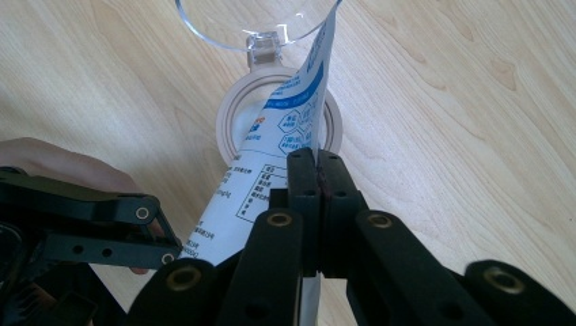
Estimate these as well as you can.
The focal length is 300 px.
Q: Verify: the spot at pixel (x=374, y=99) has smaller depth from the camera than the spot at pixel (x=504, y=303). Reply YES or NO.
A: NO
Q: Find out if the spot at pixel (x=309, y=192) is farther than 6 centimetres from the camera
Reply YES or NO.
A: YES
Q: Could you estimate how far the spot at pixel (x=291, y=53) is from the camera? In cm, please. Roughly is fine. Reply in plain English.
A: Somewhere near 28 centimetres.
